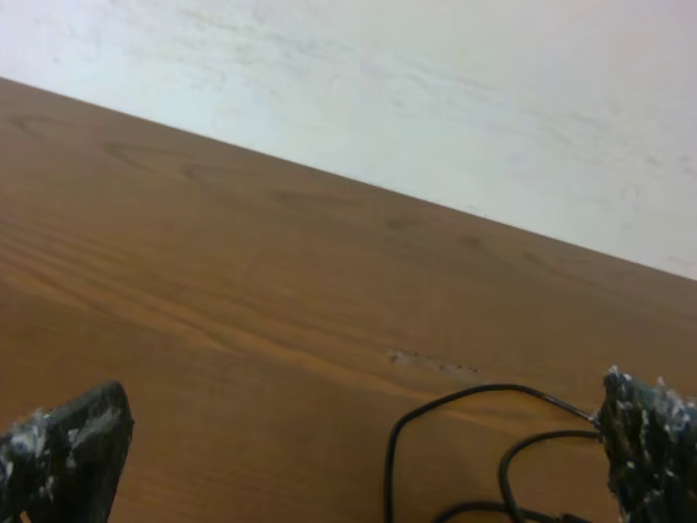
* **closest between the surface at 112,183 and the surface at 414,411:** the surface at 414,411
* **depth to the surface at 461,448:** 12 inches
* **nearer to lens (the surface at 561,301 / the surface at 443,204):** the surface at 561,301
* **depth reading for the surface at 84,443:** 3 inches
